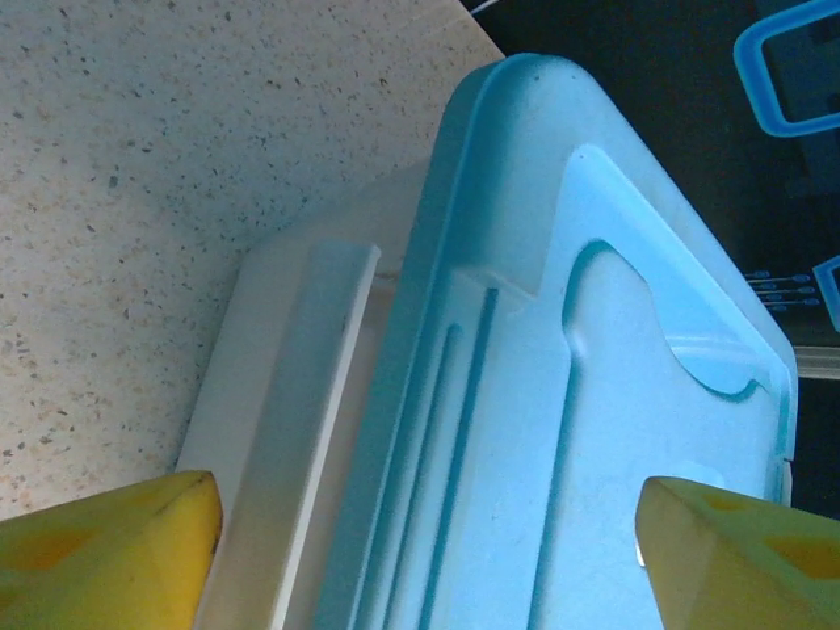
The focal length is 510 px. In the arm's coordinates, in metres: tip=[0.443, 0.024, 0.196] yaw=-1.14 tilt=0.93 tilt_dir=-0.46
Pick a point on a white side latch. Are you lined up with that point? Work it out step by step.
White side latch: at (309, 394)
Spot straight below the gripper: (395, 492)
Offset right in the image ~ -0.013 m
Offset up in the image ~ 0.018 m
Image right, in the arm's axes = (cos(yaw), sin(yaw)) = (cos(-1.14), sin(-1.14)) = (0.418, -0.909)
Image up, in the arm's axes = (-sin(yaw), cos(yaw)) = (0.909, 0.418)
Move = offset right * image right + offset up * image up = -0.013 * (0.418, -0.909) + 0.018 * (0.909, 0.418) = (0.011, 0.019) m
Goal = tip + move = (0.443, 0.024) + (0.011, 0.019) = (0.454, 0.043) m
Distance to move = sqrt(0.011**2 + 0.019**2) = 0.022 m
Lined up (within 0.02 m)? 0.022 >= 0.02, so no
